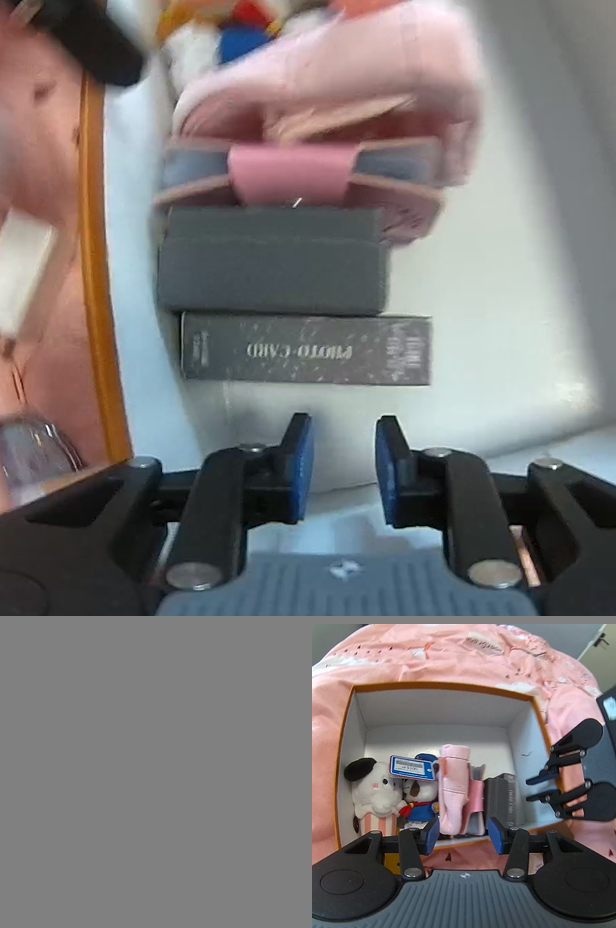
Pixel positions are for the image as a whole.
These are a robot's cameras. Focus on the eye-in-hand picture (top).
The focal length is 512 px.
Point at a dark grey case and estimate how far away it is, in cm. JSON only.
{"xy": [272, 263], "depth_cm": 18.0}
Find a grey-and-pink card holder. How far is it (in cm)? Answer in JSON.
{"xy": [286, 175], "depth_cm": 17.4}
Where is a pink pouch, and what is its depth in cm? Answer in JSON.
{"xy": [355, 71], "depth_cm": 16.0}
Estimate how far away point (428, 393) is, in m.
0.27
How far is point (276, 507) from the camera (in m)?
0.10
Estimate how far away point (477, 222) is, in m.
0.29
